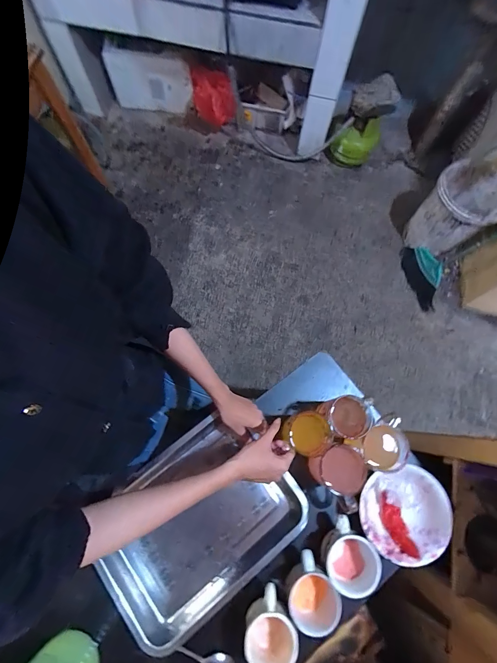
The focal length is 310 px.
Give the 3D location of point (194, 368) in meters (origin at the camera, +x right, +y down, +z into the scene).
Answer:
(-0.089, 0.061, 0.505)

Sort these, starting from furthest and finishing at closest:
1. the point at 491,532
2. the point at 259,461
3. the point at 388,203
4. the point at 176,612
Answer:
the point at 388,203 > the point at 491,532 > the point at 176,612 > the point at 259,461

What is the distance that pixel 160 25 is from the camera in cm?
124.0

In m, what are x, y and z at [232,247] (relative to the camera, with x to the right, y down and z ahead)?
(-0.077, -0.417, 1.514)

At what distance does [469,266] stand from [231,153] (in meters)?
1.302

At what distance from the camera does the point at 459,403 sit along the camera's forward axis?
1.328 metres

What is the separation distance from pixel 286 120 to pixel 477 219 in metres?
1.019

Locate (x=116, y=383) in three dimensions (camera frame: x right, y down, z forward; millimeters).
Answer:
(-156, 61, 362)

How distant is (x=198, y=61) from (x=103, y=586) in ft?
6.060

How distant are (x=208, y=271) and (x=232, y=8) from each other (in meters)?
0.947

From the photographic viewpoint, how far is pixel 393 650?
689mm

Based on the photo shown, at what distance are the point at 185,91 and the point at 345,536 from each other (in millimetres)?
1893

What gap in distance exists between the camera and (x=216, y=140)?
5.268 feet

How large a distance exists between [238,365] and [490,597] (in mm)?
1005

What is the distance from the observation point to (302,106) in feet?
4.789

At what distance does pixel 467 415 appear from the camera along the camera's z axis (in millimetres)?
1313

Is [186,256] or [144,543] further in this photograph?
[186,256]

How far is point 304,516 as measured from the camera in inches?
21.38

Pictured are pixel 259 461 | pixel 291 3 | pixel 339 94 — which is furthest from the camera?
pixel 339 94

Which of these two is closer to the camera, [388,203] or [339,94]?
[339,94]

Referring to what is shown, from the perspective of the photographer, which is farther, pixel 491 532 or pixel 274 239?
pixel 274 239

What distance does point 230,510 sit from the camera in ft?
1.915

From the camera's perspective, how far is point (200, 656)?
1.663 ft
